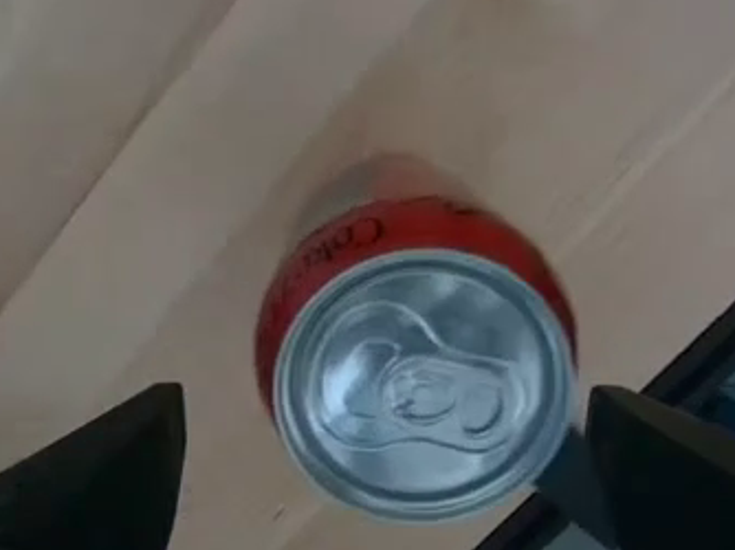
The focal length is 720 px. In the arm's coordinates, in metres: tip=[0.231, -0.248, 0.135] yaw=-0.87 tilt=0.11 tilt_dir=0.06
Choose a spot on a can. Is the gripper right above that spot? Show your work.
Can: at (417, 331)
Spot straight below the gripper: (381, 361)
Error right in the image ≈ 0.007 m
Error up in the image ≈ 0.006 m
Image right, in the arm's axes = (cos(yaw), sin(yaw)) = (cos(-0.87), sin(-0.87)) = (0.645, -0.764)
Image up, in the arm's axes = (-sin(yaw), cos(yaw)) = (0.764, 0.645)
Move = error right × image right + error up × image up = 0.007 × (0.645, -0.764) + 0.006 × (0.764, 0.645) = (0.009, -0.001) m
Goal = tip + move = (0.231, -0.248) + (0.009, -0.001) = (0.240, -0.249) m
Length of the move = √(0.009² + (-0.001)²) = 0.009 m
Lined up (within 0.02 m)? 0.009 < 0.02, so yes
